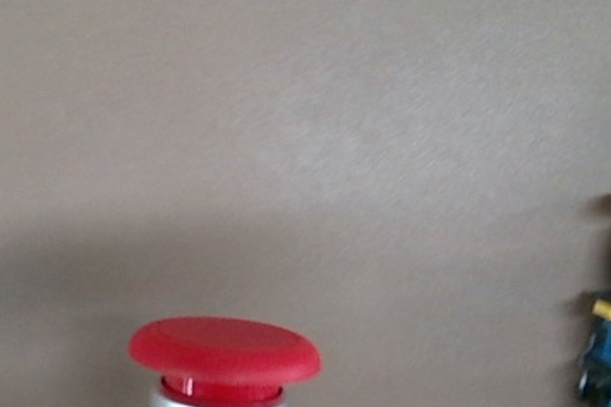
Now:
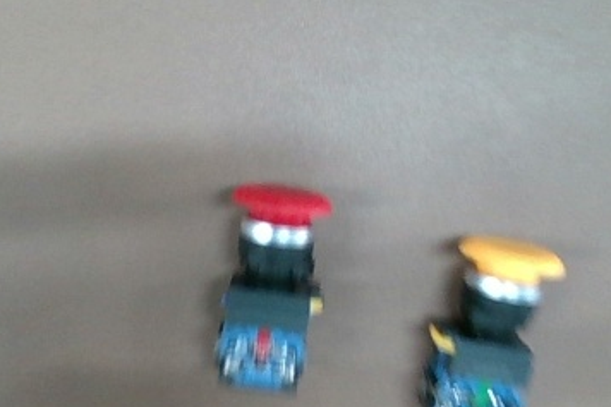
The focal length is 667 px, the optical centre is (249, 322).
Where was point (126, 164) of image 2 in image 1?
[214, 129]
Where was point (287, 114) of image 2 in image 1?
[405, 57]
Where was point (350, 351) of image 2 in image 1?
[492, 341]
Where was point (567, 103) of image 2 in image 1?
out of view
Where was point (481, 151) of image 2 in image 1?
out of view
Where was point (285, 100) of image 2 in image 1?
[402, 41]
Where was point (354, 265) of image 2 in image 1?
[492, 235]
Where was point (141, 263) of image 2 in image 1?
[235, 250]
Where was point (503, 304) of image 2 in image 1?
out of view
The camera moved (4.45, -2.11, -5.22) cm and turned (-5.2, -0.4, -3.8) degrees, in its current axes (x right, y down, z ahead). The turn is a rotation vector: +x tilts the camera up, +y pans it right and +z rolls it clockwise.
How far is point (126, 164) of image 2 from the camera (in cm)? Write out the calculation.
In image 1: (214, 129)
Lens distortion: small
Without the rotation = (214, 129) rotated by (5.2, 0.4, 3.8) degrees = (233, 60)
Disparity in x = 233 - 126 = 107 px
Pixels from centre = 233 - 249 = -16 px
Depth = (focal length * move right - pixels from centre * move ahead) / disparity = (667 * 4.45 - (-16) * (-5.22)) / 107 = (2968.15 - 83.52) / 107 = 2884.63 / 107 = 27.0 cm
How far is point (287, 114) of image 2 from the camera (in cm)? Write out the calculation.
In image 1: (405, 57)
Lens distortion: small
Without the rotation = (405, 57) rotated by (5.2, 0.4, 3.8) degrees = (436, -5)
Disparity in x = 436 - 287 = 149 px
Pixels from centre = 436 - 249 = 187 px
Depth = (focal length * move right - pixels from centre * move ahead) / disparity = (667 * 4.45 - 187 * (-5.22)) / 149 = (2968.15 - (-976.14)) / 149 = 3944.29 / 149 = 26.5 cm
